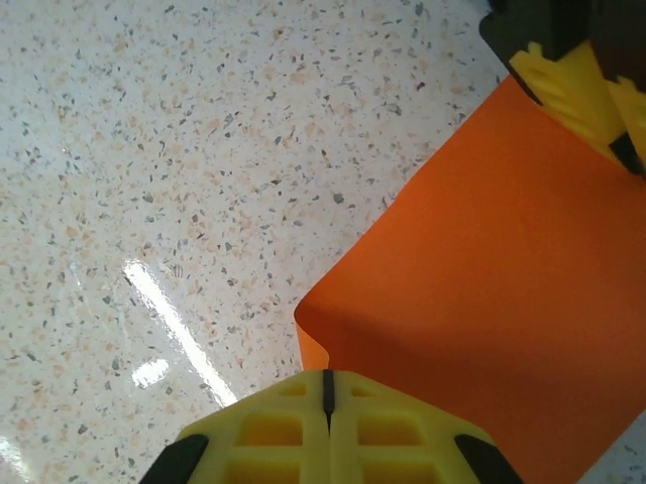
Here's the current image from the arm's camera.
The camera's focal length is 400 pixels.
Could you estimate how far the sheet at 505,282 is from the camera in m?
0.123 m.

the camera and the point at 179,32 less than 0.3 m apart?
Yes.

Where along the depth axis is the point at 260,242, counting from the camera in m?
0.137 m.

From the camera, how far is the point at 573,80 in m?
0.092 m.

